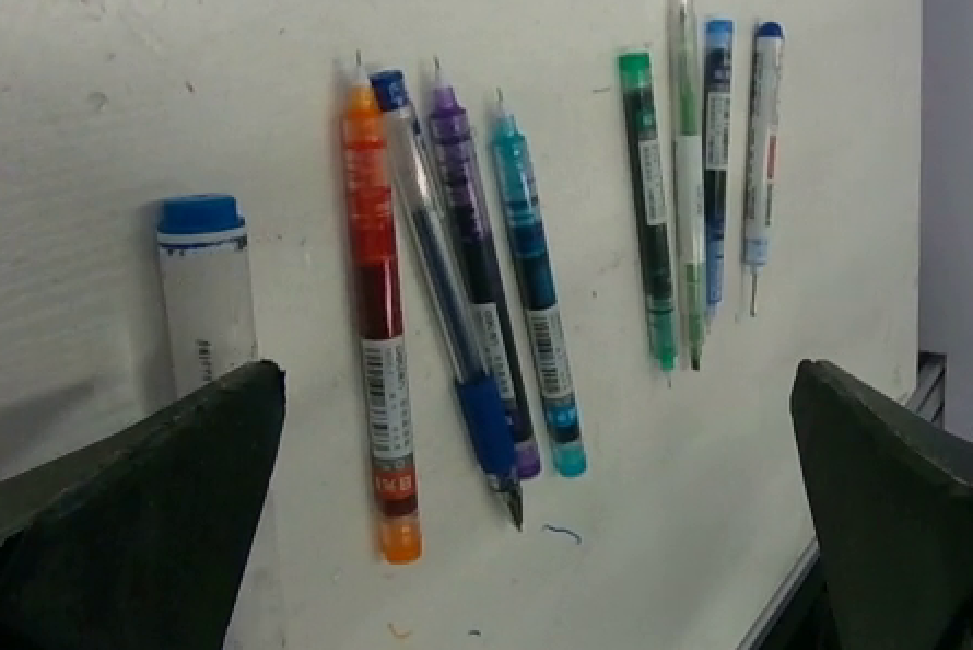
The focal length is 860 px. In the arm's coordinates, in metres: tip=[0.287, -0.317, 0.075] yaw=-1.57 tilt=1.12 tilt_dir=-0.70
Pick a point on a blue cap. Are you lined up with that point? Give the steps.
Blue cap: at (186, 215)
Going straight down, the gripper lands at: (305, 331)
Gap right in the image ≈ -0.031 m
Gap up in the image ≈ 0.027 m
Image right, in the arm's axes = (cos(yaw), sin(yaw)) = (cos(-1.57), sin(-1.57)) = (0.001, -1.000)
Image up, in the arm's axes = (-sin(yaw), cos(yaw)) = (1.000, 0.001)
Move = gap right × image right + gap up × image up = -0.031 × (0.001, -1.000) + 0.027 × (1.000, 0.001) = (0.027, 0.031) m
Target = tip + move = (0.287, -0.317) + (0.027, 0.031) = (0.314, -0.286) m
Distance to move = √(0.027² + 0.031²) = 0.041 m
Lined up (within 0.02 m)? 0.041 ≥ 0.02, so no
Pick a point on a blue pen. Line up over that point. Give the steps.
Blue pen: at (508, 143)
Going straight down, the gripper lands at: (305, 331)
Gap right in the image ≈ 0.062 m
Gap up in the image ≈ 0.043 m
Image right, in the arm's axes = (cos(yaw), sin(yaw)) = (cos(-1.57), sin(-1.57)) = (0.001, -1.000)
Image up, in the arm's axes = (-sin(yaw), cos(yaw)) = (1.000, 0.001)
Move = gap right × image right + gap up × image up = 0.062 × (0.001, -1.000) + 0.043 × (1.000, 0.001) = (0.043, -0.062) m
Target = tip + move = (0.287, -0.317) + (0.043, -0.062) = (0.330, -0.379) m
Distance to move = √(0.043² + (-0.062)²) = 0.075 m
Already lined up (within 0.02 m)? 0.075 ≥ 0.02, so no
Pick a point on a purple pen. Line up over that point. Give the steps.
Purple pen: at (449, 128)
Going straight down, the gripper lands at: (305, 331)
Gap right in the image ≈ 0.038 m
Gap up in the image ≈ 0.046 m
Image right, in the arm's axes = (cos(yaw), sin(yaw)) = (cos(-1.57), sin(-1.57)) = (0.001, -1.000)
Image up, in the arm's axes = (-sin(yaw), cos(yaw)) = (1.000, 0.001)
Move = gap right × image right + gap up × image up = 0.038 × (0.001, -1.000) + 0.046 × (1.000, 0.001) = (0.046, -0.038) m
Target = tip + move = (0.287, -0.317) + (0.046, -0.038) = (0.333, -0.355) m
Distance to move = √(0.046² + (-0.038)²) = 0.060 m
Already lined up (within 0.02 m)? 0.060 ≥ 0.02, so no
